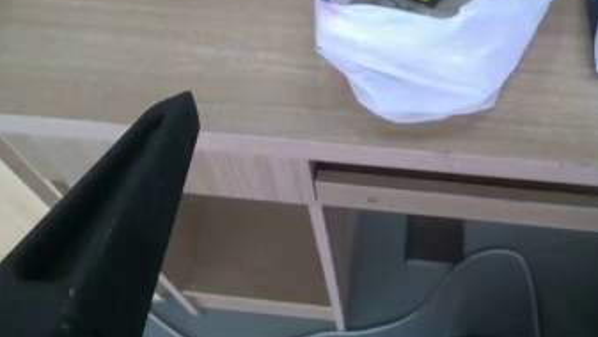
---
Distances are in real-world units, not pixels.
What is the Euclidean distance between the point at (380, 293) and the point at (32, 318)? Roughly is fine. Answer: 107 cm.
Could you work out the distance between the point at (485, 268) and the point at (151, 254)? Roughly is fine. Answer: 108 cm.
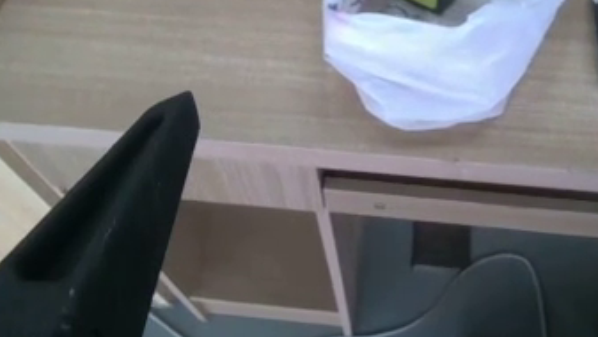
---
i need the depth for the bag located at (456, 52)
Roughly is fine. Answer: 39 cm.
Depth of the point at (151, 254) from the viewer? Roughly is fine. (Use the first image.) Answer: 11 cm.
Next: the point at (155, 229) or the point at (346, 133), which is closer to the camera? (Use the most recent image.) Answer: The point at (155, 229).
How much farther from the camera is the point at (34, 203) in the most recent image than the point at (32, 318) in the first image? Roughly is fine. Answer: 67 cm.
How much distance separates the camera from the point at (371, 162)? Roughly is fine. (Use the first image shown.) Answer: 46 cm.
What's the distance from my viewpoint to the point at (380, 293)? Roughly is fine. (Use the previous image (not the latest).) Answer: 110 cm.
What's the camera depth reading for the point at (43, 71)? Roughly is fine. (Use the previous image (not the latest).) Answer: 51 cm.
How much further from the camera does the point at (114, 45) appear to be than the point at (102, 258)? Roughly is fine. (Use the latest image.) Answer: 44 cm.
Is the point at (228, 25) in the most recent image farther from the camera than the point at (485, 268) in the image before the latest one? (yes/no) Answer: No.
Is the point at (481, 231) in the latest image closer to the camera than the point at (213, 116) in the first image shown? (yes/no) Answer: No.
